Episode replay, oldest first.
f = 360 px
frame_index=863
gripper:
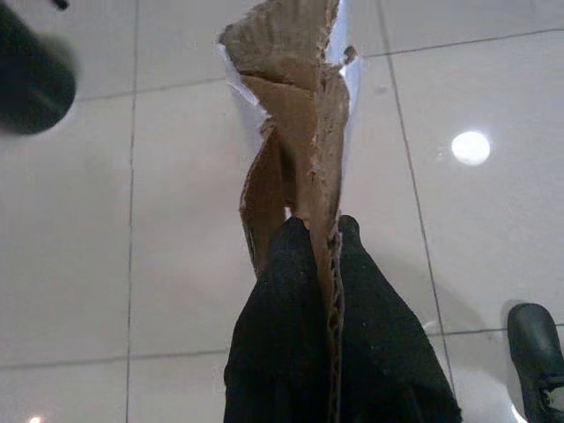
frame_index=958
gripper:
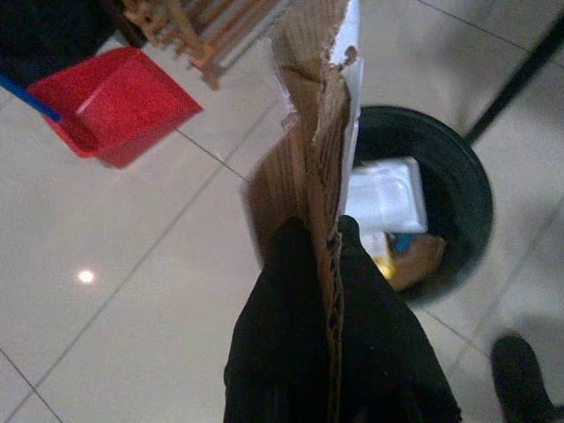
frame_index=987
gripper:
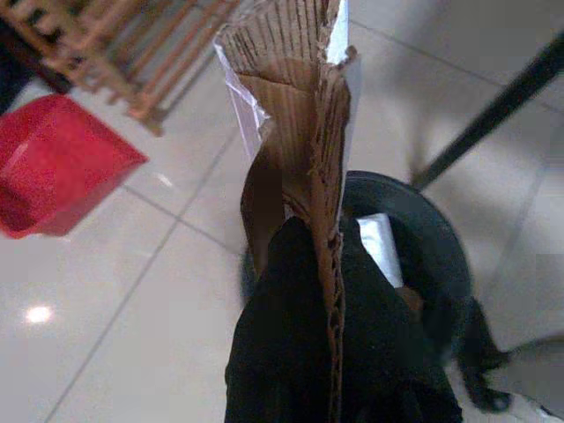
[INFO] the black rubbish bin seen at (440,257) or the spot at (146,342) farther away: The spot at (146,342)
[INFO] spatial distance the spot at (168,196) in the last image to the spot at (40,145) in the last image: 28.4 cm
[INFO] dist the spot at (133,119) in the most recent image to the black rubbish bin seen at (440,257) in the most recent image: 61.8 cm
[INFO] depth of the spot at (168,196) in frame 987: 69.2 cm
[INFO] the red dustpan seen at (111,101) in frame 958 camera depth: 80.0 cm
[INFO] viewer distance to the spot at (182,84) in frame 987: 73.2 cm
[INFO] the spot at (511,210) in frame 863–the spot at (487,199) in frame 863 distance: 4.0 cm
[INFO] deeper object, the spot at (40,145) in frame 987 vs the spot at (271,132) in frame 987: The spot at (40,145) in frame 987
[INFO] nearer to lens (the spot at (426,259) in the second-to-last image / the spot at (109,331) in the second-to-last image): The spot at (426,259) in the second-to-last image
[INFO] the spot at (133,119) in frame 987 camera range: 71.8 cm
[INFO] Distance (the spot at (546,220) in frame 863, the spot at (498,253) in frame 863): 9.6 cm
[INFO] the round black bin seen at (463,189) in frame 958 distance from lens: 44.4 cm
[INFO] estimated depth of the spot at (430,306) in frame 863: 57.7 cm
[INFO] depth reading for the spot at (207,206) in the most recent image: 68.8 cm
